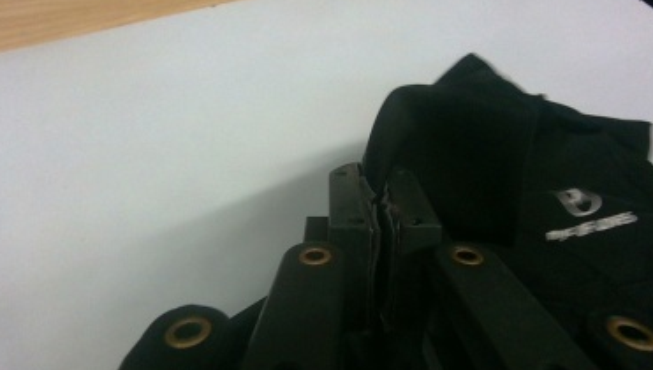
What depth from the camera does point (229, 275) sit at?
191 millimetres

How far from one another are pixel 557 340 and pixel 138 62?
0.904ft

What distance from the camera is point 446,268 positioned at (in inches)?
2.75

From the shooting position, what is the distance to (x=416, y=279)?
0.081 m

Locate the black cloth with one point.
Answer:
(451, 138)

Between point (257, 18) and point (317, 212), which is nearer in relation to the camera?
point (317, 212)

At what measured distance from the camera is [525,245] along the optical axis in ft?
0.677

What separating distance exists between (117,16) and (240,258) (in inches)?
9.22

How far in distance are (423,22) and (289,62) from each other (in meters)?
0.126

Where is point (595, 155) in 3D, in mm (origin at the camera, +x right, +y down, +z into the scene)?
(179, -19, 250)

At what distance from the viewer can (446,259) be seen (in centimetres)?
7.2

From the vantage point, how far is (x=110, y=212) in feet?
0.655

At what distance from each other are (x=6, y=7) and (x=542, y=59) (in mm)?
424

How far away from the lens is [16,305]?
172 mm

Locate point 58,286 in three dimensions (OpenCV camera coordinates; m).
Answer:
(-0.125, 0.047, 0.179)

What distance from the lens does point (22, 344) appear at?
0.542 feet

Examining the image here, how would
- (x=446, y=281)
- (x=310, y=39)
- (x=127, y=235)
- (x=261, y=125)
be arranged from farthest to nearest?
(x=310, y=39)
(x=261, y=125)
(x=127, y=235)
(x=446, y=281)

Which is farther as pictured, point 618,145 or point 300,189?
point 618,145
